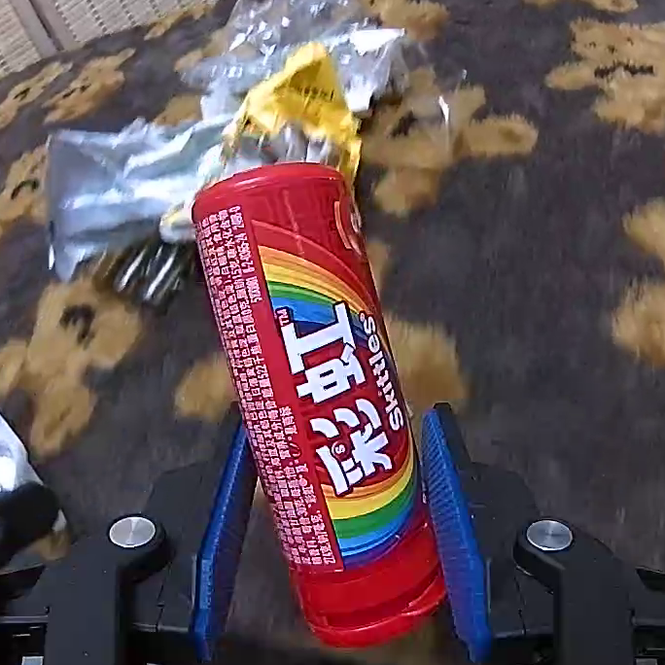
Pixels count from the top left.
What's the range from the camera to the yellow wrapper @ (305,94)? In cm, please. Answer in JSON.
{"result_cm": 26.8}
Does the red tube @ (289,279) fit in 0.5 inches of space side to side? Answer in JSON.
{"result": false}
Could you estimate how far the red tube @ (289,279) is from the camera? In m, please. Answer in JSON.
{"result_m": 0.101}
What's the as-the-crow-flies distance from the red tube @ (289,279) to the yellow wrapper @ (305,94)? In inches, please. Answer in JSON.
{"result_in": 7.4}
